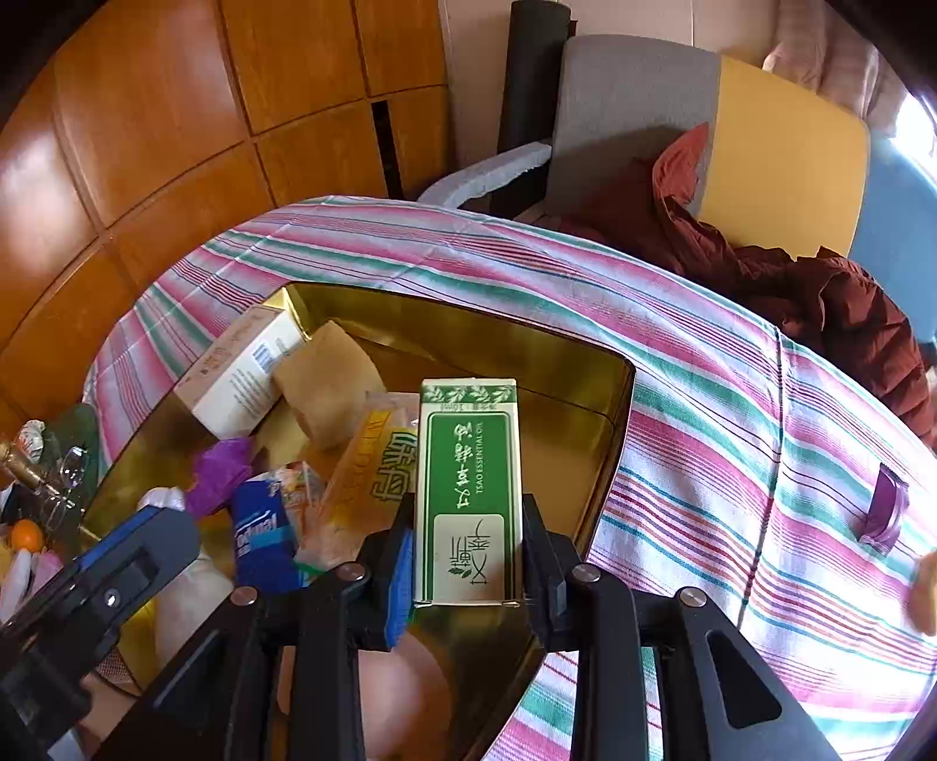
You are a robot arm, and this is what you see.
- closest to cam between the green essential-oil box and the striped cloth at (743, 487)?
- the green essential-oil box
